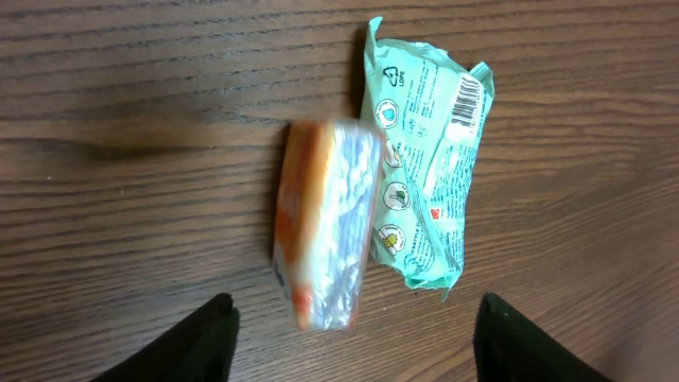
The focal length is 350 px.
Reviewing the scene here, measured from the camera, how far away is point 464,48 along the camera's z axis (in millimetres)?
188

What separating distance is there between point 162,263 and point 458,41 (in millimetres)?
184

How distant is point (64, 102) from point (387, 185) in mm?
126

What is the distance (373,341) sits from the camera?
0.202 meters

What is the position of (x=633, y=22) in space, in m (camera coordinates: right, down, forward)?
(0.206, -0.119, 0.241)

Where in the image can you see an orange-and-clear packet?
[324,224]

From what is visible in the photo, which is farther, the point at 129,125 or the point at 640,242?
the point at 640,242

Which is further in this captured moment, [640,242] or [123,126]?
[640,242]

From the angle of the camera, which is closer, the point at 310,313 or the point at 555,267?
the point at 310,313

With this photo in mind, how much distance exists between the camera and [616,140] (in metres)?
0.258

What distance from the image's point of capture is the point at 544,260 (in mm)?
250

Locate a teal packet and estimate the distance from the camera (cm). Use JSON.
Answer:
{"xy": [424, 159], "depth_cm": 16.5}

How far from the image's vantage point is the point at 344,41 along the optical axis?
0.161 m

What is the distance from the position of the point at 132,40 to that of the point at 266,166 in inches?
2.75

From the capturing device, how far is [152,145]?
13.8 centimetres

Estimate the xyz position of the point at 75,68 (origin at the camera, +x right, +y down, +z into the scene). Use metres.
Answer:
(-0.096, -0.045, 0.123)

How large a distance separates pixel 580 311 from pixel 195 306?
296 millimetres

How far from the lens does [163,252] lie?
147 mm

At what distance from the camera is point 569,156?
240 mm
